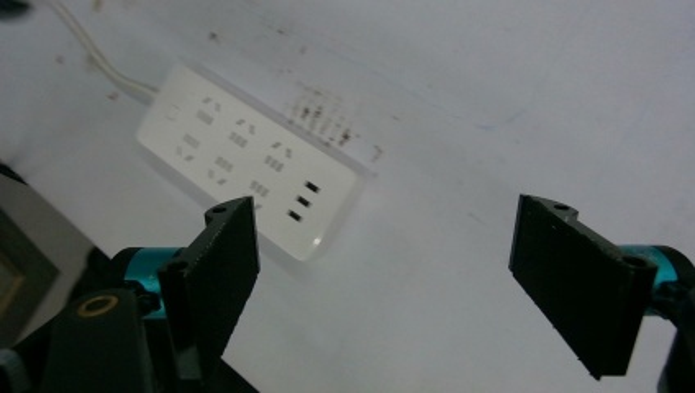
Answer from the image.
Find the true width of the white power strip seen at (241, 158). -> 3.3 inches
